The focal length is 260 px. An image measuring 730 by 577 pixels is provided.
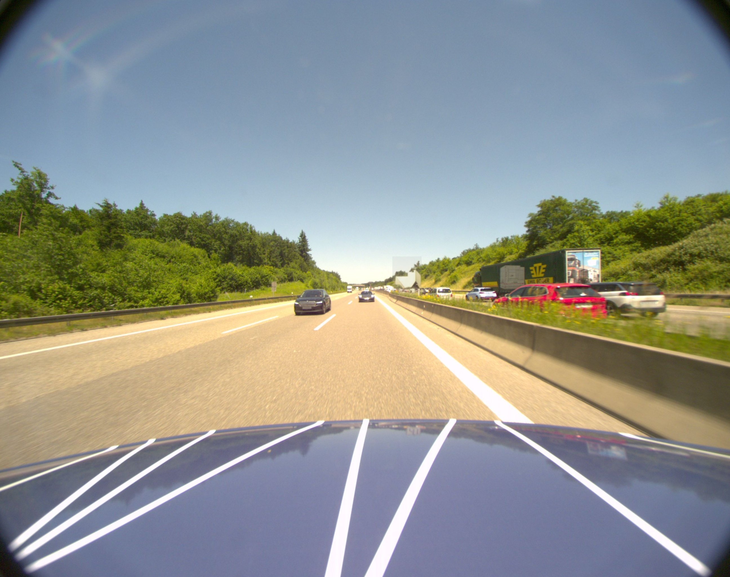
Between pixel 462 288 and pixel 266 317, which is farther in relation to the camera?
pixel 462 288

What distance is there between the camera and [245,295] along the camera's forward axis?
151 ft

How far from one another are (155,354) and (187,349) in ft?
2.42

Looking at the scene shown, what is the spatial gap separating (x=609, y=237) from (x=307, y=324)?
38.8 meters

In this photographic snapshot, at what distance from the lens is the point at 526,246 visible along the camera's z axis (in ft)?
187

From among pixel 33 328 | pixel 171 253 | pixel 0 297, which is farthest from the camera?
pixel 171 253

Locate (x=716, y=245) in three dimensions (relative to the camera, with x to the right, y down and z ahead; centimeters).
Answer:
(2708, -350, 1980)

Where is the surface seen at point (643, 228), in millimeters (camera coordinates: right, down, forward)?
(31137, -7085, 28815)

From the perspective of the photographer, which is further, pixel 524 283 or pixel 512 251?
pixel 512 251

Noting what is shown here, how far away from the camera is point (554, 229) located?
46.0 meters

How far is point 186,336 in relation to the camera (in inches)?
389

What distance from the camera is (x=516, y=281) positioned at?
81.1ft

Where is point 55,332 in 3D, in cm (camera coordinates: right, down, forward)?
(-1308, 174, 1080)

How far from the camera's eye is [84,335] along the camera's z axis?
10.9m

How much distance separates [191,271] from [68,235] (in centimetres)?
3003

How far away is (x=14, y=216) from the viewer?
2756 inches

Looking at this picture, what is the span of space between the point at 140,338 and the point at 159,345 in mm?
2609

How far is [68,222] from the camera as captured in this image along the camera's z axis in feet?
153

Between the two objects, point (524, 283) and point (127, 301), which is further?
point (524, 283)

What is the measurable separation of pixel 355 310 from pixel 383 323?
7.68m

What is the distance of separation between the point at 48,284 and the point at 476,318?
2188 cm

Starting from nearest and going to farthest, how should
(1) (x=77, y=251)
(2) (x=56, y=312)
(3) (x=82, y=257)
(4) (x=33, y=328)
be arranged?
(4) (x=33, y=328)
(2) (x=56, y=312)
(1) (x=77, y=251)
(3) (x=82, y=257)

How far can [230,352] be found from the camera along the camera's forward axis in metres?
7.19
